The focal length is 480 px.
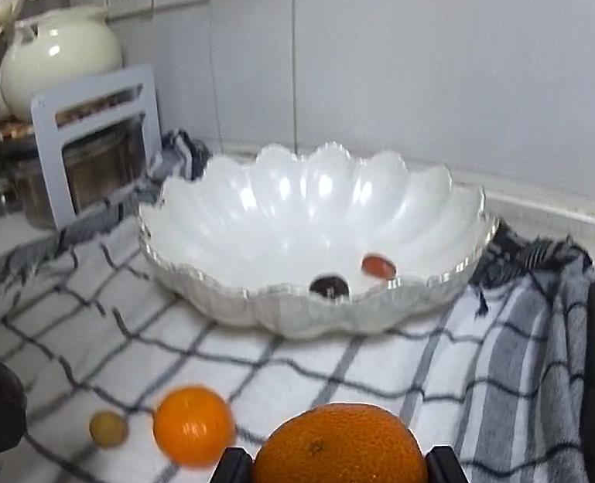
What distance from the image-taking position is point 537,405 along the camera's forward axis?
23.4 cm

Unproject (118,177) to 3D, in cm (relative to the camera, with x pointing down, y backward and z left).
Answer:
(-8.7, -57.1, 22.5)

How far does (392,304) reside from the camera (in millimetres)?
276

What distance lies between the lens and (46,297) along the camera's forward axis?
1.302 ft

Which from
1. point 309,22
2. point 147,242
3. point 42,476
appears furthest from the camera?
point 309,22

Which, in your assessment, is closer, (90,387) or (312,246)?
(90,387)

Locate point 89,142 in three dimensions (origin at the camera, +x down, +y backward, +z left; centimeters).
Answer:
(-12.2, -51.0, 24.0)

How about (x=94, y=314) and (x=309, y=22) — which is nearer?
(x=94, y=314)

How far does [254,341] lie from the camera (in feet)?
1.081

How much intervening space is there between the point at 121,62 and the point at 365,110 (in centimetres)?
30.9

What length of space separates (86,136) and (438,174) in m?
0.384

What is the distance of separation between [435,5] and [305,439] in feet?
1.436

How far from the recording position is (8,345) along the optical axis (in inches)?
13.22

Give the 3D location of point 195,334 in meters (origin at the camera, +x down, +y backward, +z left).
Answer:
(0.066, -0.338, 0.075)

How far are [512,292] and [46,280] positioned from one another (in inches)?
16.33

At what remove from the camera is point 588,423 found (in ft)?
0.630

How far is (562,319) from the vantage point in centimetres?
27.7

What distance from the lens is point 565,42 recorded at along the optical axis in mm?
370

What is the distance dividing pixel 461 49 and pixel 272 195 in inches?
9.42

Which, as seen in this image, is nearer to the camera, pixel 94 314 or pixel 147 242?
pixel 147 242

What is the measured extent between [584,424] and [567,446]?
21 millimetres

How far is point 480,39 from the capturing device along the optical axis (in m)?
0.410

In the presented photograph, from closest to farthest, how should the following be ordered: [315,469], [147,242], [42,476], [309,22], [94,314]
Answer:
[315,469] < [42,476] < [147,242] < [94,314] < [309,22]
